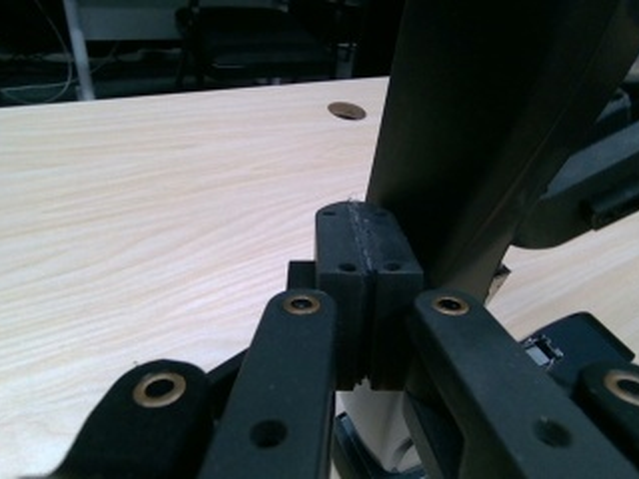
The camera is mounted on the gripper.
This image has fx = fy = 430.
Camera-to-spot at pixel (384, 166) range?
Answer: Approximately 11.4cm
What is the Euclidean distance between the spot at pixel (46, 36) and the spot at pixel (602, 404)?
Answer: Approximately 210.0cm
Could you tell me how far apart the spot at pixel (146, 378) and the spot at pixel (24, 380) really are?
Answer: Approximately 22.6cm
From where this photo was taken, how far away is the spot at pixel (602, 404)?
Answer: Approximately 5.6cm
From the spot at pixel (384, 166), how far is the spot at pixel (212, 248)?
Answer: Approximately 23.8cm
